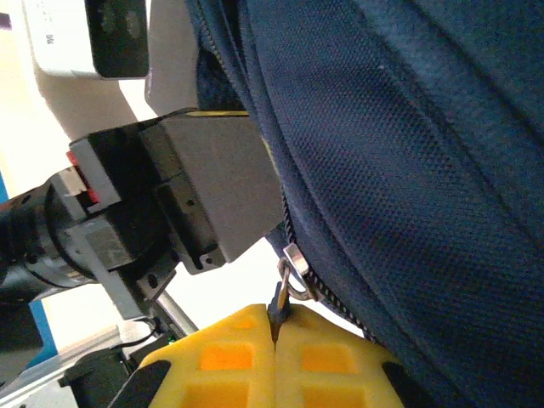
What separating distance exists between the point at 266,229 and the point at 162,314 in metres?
0.427

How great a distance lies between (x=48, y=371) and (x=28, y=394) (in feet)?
0.156

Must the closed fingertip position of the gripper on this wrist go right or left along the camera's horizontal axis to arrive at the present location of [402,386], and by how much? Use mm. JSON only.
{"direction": "right", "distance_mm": 21}

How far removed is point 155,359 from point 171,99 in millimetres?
242

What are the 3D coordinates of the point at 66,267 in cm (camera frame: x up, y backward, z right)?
(-2.9, -15.0, -9.2)

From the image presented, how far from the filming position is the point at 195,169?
0.417 ft

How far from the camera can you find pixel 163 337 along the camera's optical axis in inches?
19.11

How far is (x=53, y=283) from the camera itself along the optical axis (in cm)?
16.0

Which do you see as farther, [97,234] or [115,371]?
[115,371]

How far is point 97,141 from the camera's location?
0.365ft

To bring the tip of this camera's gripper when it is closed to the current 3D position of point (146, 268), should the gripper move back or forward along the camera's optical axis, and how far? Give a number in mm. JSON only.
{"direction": "forward", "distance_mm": 37}

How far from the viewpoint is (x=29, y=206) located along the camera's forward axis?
155mm

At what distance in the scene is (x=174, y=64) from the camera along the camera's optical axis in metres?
0.254

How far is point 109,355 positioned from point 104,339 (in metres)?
0.359

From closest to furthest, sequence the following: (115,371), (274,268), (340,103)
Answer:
(340,103)
(274,268)
(115,371)

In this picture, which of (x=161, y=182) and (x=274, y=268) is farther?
(x=274, y=268)

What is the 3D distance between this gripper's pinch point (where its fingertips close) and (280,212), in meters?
0.051

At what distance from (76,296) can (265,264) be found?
596mm

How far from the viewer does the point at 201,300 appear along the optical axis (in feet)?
1.268

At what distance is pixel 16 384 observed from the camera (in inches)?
23.34

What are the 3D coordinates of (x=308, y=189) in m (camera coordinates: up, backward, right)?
(0.003, -0.074, 0.009)

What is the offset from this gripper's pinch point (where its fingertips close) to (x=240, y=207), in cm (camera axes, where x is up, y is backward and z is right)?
(3.2, -3.9, -1.3)

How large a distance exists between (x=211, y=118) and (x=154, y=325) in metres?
0.486

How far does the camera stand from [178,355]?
0.065 metres

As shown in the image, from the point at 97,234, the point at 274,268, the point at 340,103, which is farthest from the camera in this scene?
the point at 274,268

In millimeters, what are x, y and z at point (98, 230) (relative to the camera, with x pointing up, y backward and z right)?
(-9, -114, -59)

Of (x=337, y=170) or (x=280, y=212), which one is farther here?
(x=280, y=212)
